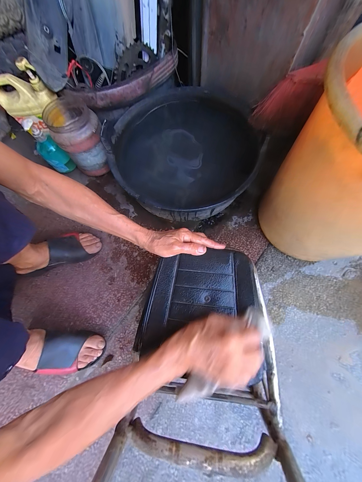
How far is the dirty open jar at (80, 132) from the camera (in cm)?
52.8
